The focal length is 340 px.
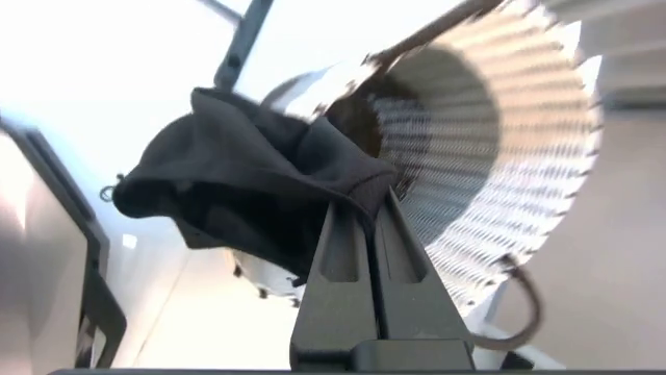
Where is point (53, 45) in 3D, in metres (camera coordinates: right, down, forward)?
(-0.435, -0.222, 0.517)

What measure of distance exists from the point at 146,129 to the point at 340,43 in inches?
16.39

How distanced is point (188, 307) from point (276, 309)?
189 mm

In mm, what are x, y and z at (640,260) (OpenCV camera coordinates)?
(795, 191, 850)

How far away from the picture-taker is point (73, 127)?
21.53 inches

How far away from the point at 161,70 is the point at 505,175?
60.8cm

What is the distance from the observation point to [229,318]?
2.348 feet

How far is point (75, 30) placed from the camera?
524 mm

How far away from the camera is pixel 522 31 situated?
1.209 feet

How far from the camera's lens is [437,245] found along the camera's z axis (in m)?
0.527

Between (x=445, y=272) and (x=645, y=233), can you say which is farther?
(x=645, y=233)

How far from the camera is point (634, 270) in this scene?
853mm

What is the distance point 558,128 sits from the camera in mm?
473

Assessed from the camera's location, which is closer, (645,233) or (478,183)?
(478,183)

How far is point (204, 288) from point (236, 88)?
405 mm

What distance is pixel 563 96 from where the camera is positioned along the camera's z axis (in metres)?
0.438

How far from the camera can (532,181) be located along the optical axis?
1.634 feet

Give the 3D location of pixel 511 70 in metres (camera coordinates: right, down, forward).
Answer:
(0.242, -0.157, 0.447)

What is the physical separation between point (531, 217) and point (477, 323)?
0.780 metres

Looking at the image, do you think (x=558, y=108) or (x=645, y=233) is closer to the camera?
(x=558, y=108)

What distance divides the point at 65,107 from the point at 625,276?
1.295 m
